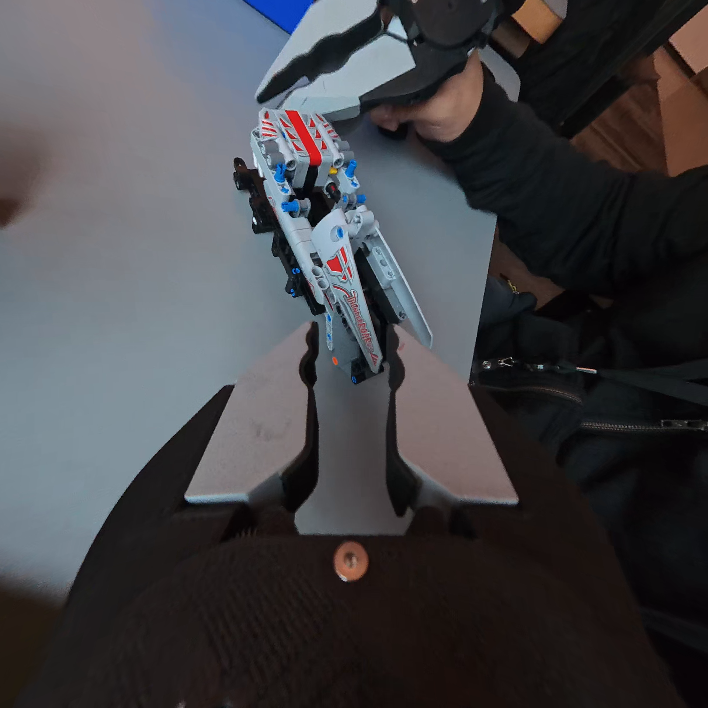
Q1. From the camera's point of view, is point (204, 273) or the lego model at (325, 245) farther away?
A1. Point (204, 273) sits farther back.

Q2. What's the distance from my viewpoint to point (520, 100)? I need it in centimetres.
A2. It's roughly 89.6 cm from the lens.

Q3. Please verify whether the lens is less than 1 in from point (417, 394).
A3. No

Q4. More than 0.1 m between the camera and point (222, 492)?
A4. No

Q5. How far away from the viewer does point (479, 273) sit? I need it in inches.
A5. Maybe 12.4 in.

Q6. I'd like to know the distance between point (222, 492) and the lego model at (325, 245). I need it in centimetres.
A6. Approximately 13.0 cm.

